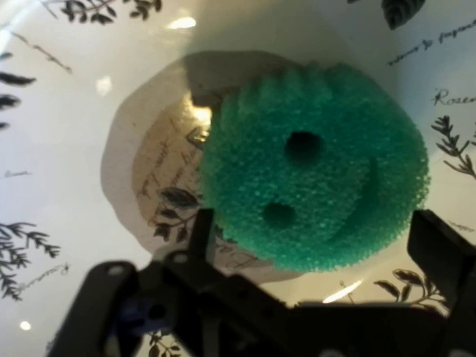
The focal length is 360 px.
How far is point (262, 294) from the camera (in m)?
0.091
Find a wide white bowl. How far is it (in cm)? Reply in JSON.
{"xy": [69, 88], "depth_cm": 17.3}
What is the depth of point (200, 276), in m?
0.104
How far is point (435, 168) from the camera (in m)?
0.181
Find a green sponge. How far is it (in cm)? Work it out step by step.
Position in the image: (316, 179)
Edge pixels: (257, 81), (367, 257)
Apparent size = √((367 - 257)² + (257 - 81)²) = 208 px
True size ≈ 9.2 cm
Distance = focal length × true size / apparent size = 360 × 9.2 / 208 = 15.9 cm
